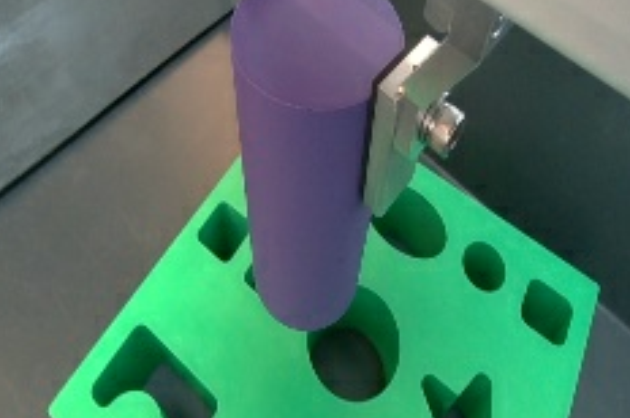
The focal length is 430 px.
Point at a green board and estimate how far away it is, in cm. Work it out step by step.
Location: (476, 335)
Edges: (90, 353), (576, 374)
Apparent size = √((576 - 90)² + (374 - 353)²) = 486 px
Physical size ≈ 27.1 cm
Distance from the camera = focal length · physical size / apparent size = 430 · 27.1 / 486 = 24.0 cm
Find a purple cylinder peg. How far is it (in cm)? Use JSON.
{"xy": [310, 44], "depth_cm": 11.7}
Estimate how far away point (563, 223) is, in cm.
30.8
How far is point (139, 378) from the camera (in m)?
0.267
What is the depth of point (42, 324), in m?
0.293
